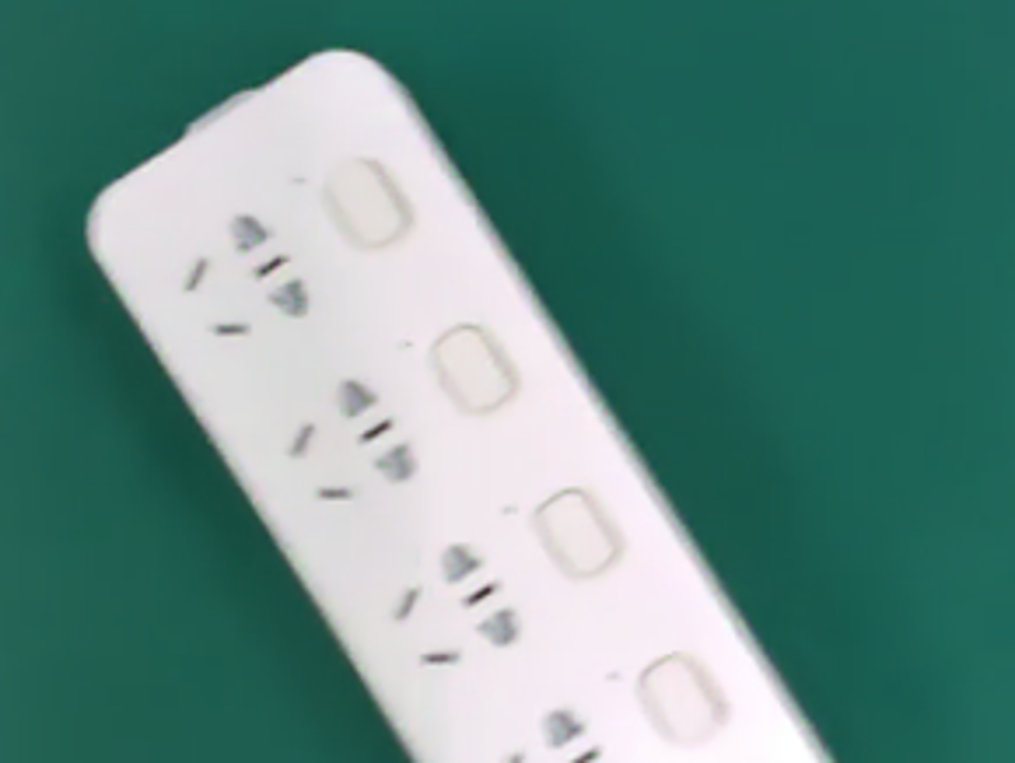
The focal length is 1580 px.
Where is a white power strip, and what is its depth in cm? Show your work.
Pixel: (299, 250)
Opposite edges: (319, 606), (612, 420)
Apparent size = √((612 − 319)² + (606 − 420)²) = 347 px
Real size ≈ 7.6 cm
Distance from the camera = focal length × real size ÷ apparent size = 1580 × 7.6 ÷ 347 = 34.6 cm
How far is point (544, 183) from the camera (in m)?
0.368
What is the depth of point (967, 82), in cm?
36.6
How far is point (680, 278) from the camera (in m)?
0.368
